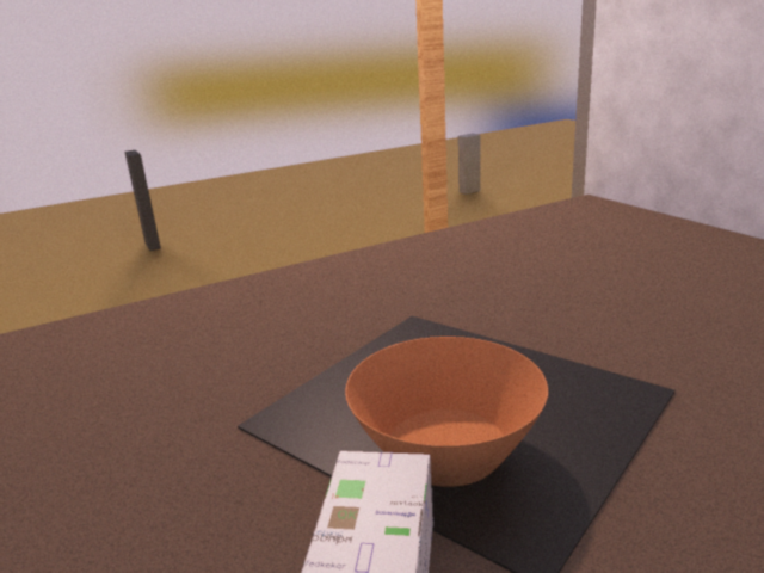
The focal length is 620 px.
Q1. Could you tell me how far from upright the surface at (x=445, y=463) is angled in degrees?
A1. 27 degrees

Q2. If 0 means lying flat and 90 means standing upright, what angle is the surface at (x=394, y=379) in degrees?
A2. 62 degrees

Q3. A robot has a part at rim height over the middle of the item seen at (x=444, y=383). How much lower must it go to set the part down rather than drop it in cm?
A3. 6cm

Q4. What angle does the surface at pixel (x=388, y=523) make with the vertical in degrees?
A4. 90 degrees

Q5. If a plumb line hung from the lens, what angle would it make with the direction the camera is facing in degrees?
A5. 67 degrees

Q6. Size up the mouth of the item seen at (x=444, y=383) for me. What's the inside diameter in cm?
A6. 17cm

